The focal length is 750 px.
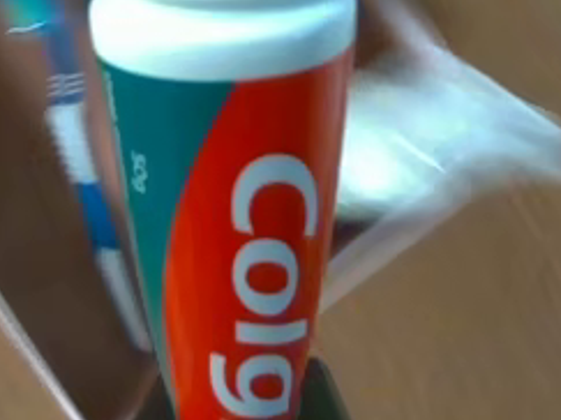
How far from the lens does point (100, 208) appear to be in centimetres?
34.4

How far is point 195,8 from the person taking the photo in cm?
5.4

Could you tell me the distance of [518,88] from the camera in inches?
16.76

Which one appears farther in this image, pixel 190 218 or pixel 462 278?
pixel 462 278

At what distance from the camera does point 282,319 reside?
66 mm

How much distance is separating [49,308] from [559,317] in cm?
26.5

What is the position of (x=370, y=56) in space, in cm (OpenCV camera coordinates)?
(4.7, -8.1, 39.6)

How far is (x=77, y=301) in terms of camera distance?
0.337 metres

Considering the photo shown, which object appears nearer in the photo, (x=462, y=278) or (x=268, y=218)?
(x=268, y=218)

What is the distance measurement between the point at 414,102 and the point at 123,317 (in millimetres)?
182

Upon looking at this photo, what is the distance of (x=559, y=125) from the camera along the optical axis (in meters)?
0.432

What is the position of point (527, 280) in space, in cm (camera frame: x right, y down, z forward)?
(12.9, 3.6, 41.6)

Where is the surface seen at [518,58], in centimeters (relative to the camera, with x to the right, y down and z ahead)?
(13.2, -8.5, 42.8)

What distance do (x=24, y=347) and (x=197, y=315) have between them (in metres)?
0.290

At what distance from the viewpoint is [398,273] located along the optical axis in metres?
0.391

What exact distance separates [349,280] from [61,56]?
17.8 centimetres

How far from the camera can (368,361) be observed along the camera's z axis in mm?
382

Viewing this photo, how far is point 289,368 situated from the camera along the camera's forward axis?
0.226 feet

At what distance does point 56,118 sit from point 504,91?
0.243 metres

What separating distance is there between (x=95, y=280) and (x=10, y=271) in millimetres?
38
